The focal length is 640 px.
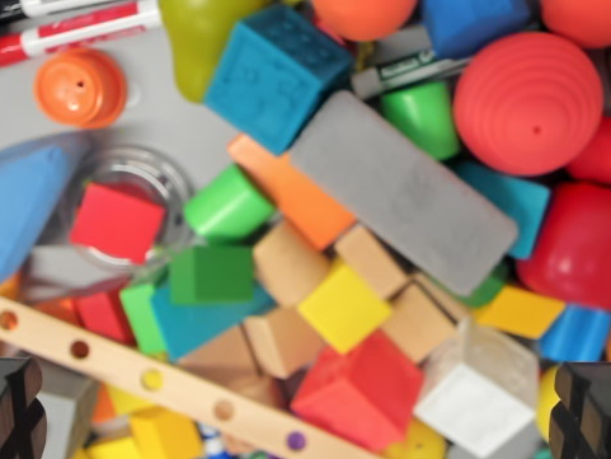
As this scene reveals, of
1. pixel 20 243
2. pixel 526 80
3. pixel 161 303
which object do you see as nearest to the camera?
pixel 526 80

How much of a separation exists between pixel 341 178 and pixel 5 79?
0.24 metres

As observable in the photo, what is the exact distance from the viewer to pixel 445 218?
0.35 meters

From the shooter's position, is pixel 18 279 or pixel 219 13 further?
pixel 18 279

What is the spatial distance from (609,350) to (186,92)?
1.054ft

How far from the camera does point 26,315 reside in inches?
16.85

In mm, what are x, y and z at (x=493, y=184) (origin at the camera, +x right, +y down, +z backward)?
(110, -26, -374)

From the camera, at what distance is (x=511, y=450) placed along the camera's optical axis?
0.47m

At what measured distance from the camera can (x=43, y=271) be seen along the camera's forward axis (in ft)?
1.50

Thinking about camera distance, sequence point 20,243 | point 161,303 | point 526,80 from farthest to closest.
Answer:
point 161,303 > point 20,243 > point 526,80

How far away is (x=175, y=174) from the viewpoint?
43.2 centimetres

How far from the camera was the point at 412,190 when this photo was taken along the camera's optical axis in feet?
1.13

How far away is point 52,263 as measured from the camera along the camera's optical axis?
455 millimetres

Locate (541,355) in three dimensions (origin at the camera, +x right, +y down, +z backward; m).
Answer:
(0.164, 0.087, -0.448)

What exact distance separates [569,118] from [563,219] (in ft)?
0.20

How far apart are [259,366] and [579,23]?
0.29m

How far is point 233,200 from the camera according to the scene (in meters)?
0.40

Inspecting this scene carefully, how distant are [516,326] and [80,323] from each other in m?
0.28

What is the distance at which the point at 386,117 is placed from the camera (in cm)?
38.0

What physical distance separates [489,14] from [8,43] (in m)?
0.29

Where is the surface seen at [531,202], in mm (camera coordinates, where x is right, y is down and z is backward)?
(129, -15, -365)

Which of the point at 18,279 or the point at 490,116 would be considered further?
the point at 18,279

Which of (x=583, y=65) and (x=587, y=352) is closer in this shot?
(x=583, y=65)
